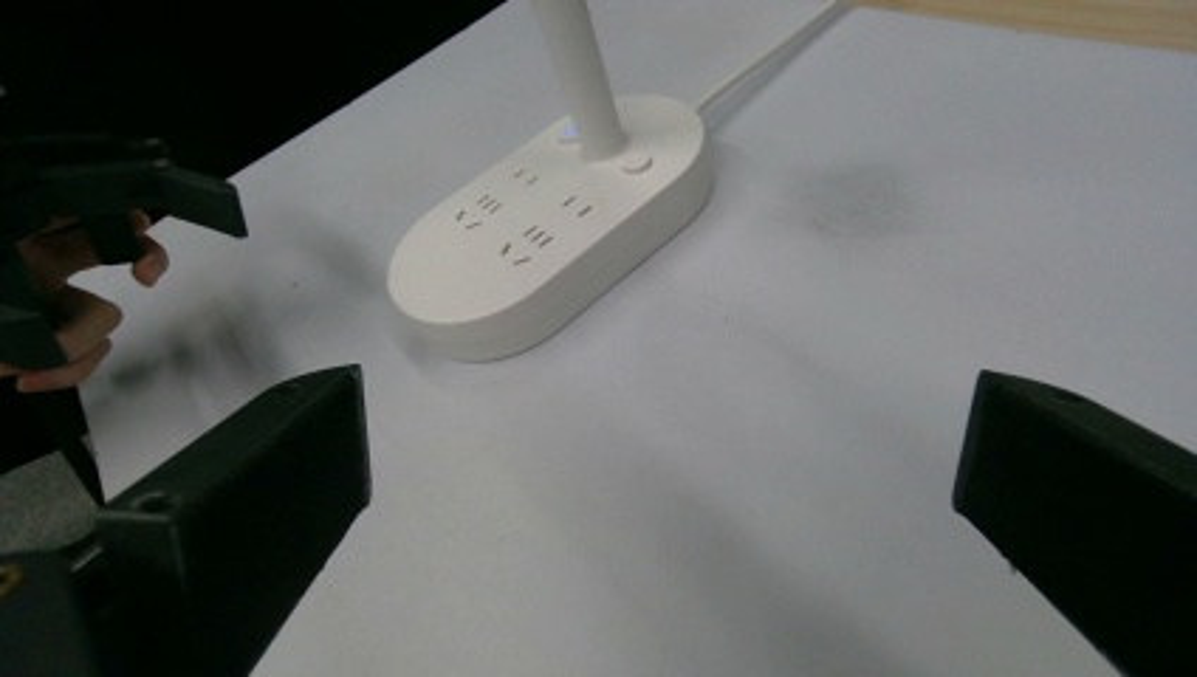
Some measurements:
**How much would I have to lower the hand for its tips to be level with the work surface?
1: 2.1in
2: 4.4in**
2

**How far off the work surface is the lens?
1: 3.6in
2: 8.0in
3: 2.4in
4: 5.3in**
2

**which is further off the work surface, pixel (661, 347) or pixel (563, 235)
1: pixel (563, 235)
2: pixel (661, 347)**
1

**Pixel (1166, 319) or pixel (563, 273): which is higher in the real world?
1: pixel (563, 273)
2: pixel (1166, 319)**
1

